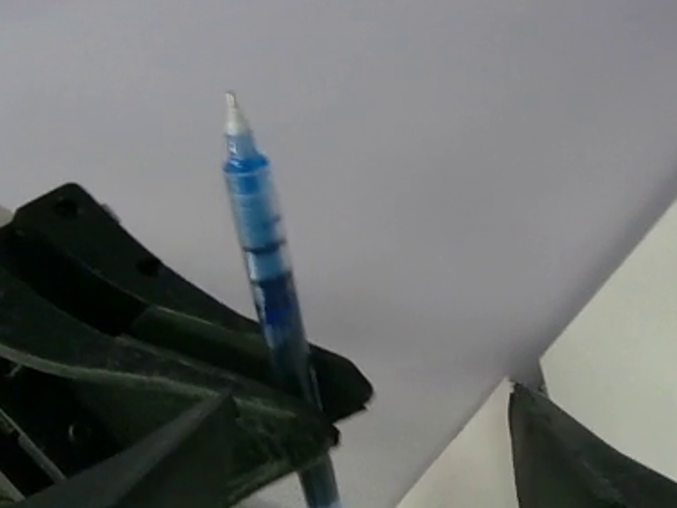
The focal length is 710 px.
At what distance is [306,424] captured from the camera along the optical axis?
0.16 metres

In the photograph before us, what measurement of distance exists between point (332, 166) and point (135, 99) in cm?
15.8

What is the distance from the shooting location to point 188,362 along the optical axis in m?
0.18

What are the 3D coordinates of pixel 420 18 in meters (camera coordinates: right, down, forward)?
(0.061, -0.172, 0.534)

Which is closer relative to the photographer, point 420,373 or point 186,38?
point 186,38

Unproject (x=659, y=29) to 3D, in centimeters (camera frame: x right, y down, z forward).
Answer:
(23.7, -16.5, 51.8)

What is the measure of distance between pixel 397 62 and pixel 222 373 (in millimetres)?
421

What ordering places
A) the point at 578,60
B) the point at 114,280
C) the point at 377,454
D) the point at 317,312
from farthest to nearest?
the point at 377,454 > the point at 317,312 > the point at 578,60 > the point at 114,280

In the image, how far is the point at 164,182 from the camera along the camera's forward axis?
600 millimetres

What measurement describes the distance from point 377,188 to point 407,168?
30 millimetres

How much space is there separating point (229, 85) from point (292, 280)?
17.23 inches

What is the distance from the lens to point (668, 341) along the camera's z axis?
476 mm

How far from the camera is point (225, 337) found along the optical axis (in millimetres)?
187

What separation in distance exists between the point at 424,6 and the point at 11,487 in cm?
43.9

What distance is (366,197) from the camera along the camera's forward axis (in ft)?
1.96

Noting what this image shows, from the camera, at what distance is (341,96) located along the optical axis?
564 mm

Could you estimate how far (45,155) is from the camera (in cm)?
59.7

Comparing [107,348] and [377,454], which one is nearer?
[107,348]

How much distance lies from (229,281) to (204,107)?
0.15 metres

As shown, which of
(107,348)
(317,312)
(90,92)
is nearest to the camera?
(107,348)

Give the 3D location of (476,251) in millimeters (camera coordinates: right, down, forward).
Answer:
(119, -2, 608)

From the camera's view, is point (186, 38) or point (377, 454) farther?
point (377, 454)

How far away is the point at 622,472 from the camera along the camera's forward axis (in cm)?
9.3
